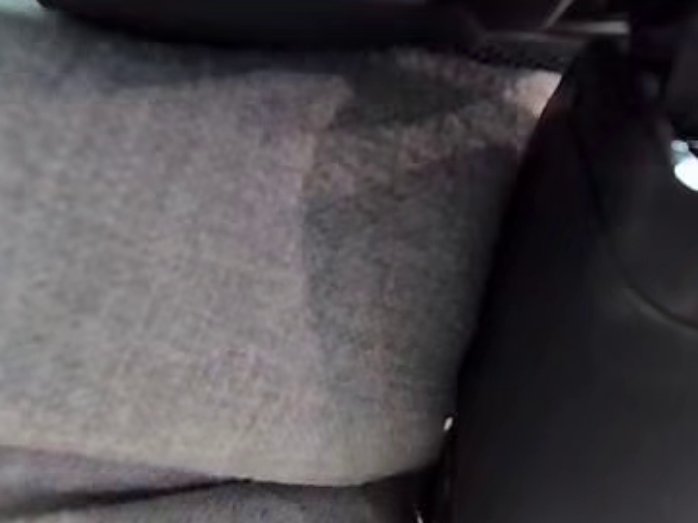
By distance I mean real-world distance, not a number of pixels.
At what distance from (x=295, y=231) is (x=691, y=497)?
0.172 ft

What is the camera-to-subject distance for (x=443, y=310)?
0.219 feet

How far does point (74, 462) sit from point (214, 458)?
1.7cm

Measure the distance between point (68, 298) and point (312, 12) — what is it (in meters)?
0.04

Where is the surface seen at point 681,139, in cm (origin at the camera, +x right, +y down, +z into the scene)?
(3.3, -1.2, 5.2)

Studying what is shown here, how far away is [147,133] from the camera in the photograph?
6.5 centimetres

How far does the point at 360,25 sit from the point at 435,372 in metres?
0.04

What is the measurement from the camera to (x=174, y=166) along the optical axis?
0.06m

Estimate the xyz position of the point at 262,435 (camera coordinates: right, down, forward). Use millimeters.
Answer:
(-9, 19, 67)

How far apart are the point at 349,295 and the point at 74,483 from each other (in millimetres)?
40

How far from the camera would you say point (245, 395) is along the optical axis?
0.215 feet

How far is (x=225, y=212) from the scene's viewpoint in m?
0.06

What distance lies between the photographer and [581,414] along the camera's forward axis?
0.194ft

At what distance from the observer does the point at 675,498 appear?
0.06 metres

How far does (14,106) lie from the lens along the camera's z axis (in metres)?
0.07

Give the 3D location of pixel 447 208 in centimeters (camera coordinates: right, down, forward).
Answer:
(1.1, -0.6, 6.6)

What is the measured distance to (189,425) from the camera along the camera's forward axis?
6.7cm
